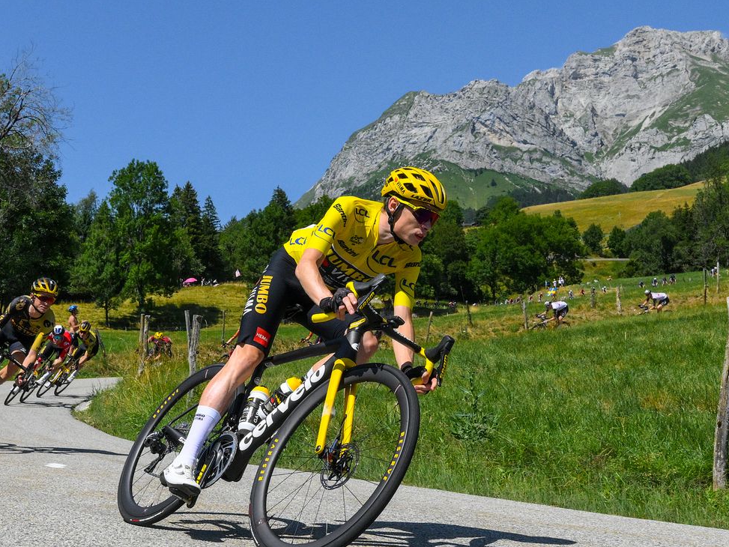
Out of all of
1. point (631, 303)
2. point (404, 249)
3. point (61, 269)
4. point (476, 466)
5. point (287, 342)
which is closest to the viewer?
point (404, 249)

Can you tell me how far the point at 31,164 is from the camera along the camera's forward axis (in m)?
46.2

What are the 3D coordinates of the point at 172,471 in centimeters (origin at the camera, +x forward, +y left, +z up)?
(382, 107, -111)

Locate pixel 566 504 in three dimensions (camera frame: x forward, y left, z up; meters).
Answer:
(6.48, -1.94, -2.21)

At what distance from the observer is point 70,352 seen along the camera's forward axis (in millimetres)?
18866

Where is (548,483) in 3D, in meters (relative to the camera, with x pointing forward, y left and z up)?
(7.59, -2.06, -2.36)

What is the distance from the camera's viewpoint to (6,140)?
4461 cm

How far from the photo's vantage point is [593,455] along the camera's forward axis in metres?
8.37

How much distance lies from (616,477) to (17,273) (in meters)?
55.2

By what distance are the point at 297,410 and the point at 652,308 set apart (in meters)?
40.0

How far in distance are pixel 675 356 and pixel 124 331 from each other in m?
50.7

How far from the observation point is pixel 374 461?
179 inches

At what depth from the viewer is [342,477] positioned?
369 centimetres

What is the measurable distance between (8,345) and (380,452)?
6.80 meters

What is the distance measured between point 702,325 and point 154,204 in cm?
5726

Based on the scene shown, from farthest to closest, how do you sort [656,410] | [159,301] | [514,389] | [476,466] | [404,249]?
[159,301]
[514,389]
[656,410]
[476,466]
[404,249]

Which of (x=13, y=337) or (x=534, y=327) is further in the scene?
(x=534, y=327)

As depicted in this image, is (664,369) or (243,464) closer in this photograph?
(243,464)

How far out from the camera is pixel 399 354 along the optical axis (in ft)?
14.1

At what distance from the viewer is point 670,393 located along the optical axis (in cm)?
1151

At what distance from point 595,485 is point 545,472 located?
731 mm

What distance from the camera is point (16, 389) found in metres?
16.7

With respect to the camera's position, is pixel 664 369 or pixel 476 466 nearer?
pixel 476 466
